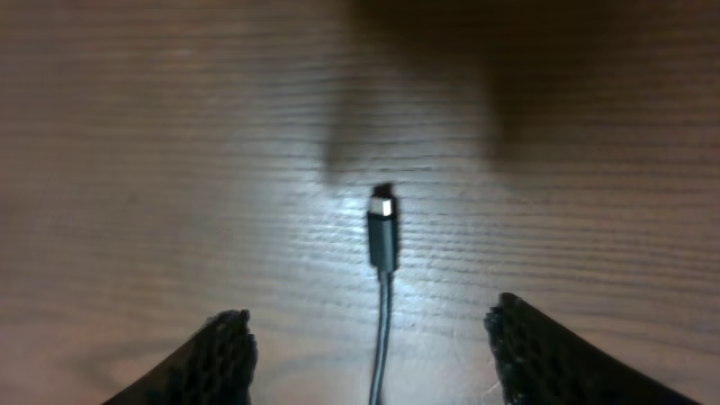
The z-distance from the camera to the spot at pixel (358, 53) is 11.5 cm.
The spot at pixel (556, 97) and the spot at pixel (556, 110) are 0.4 cm apart.
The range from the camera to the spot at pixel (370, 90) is 11.9 cm.
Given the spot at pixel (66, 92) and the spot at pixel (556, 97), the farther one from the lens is the spot at pixel (66, 92).
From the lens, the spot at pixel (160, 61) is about 12.5 cm away.
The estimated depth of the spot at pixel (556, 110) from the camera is 11.3 cm.
